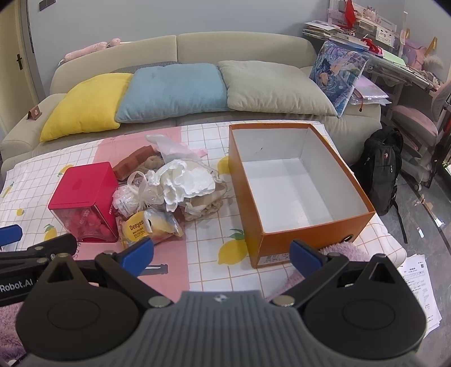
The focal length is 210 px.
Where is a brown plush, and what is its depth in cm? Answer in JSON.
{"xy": [154, 162], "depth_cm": 46.8}
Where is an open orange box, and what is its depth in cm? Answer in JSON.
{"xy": [254, 203], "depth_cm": 30.8}
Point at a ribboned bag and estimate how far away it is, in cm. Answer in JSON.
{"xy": [127, 200], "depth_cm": 37.2}
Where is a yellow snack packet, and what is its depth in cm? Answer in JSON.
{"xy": [149, 226], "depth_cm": 35.7}
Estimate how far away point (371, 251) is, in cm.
35.8
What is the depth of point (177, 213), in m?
0.432
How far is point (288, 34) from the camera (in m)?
1.247
